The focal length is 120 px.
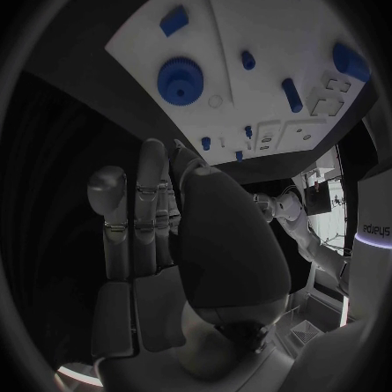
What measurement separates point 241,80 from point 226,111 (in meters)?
0.071

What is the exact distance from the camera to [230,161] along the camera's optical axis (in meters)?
0.407

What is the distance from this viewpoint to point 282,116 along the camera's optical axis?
181mm

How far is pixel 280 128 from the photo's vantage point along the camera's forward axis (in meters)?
0.208

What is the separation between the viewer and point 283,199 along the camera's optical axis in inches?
13.84

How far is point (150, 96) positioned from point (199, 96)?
0.249ft

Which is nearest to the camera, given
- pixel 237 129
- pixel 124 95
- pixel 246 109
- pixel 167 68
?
pixel 167 68

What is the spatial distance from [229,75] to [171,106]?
102 mm

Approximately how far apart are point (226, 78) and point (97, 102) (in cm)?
20.3

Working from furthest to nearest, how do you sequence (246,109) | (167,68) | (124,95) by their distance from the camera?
1. (246,109)
2. (124,95)
3. (167,68)

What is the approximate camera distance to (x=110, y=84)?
0.366 ft

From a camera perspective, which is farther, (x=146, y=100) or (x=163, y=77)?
(x=146, y=100)

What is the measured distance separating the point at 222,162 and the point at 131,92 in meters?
0.329

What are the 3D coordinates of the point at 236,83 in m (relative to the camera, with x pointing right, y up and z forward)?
(0.053, 0.115, 0.121)

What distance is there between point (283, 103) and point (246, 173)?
405mm

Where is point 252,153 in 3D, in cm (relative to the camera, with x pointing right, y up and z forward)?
(17.9, 10.6, 34.3)

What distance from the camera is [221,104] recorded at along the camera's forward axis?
172 millimetres

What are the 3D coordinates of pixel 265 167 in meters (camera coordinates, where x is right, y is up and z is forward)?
(0.301, 0.097, 0.466)

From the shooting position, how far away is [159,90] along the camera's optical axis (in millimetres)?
129

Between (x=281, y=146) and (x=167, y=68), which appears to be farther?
(x=281, y=146)

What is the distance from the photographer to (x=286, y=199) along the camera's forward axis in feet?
1.133

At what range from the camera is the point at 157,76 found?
0.120 metres

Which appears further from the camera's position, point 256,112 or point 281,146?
point 281,146
